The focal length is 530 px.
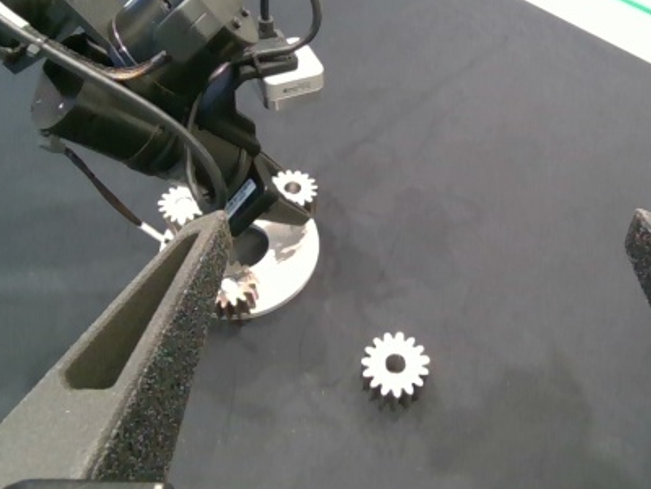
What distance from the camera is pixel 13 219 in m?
0.520

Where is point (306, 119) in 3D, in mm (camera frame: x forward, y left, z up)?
(576, 18, 134)

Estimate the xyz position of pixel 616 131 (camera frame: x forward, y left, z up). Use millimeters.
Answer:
(553, -321, 125)

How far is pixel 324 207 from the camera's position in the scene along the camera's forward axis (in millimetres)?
510

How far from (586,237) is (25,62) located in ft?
1.491

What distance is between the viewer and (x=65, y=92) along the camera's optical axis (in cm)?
30.4

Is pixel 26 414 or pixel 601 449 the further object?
pixel 601 449

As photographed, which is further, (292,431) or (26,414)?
(292,431)

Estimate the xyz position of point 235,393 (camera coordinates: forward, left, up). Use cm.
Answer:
(41.6, 6.8, -11.5)

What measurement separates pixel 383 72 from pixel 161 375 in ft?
1.894

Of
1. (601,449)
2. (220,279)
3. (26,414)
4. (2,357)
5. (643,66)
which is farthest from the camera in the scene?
(643,66)

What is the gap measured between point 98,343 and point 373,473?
0.332 meters

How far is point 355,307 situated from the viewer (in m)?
0.451

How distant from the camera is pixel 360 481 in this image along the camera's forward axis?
0.375 meters

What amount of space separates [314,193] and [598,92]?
1.198ft

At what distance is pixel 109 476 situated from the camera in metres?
0.074

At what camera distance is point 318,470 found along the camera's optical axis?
382 millimetres

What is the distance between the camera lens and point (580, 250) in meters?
0.472

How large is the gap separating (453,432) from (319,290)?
160 millimetres

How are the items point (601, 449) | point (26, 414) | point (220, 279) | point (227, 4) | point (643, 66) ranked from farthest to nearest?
point (643, 66)
point (601, 449)
point (227, 4)
point (220, 279)
point (26, 414)

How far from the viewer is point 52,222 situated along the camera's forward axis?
515mm

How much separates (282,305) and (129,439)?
1.236 feet

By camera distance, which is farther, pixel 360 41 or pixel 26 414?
pixel 360 41
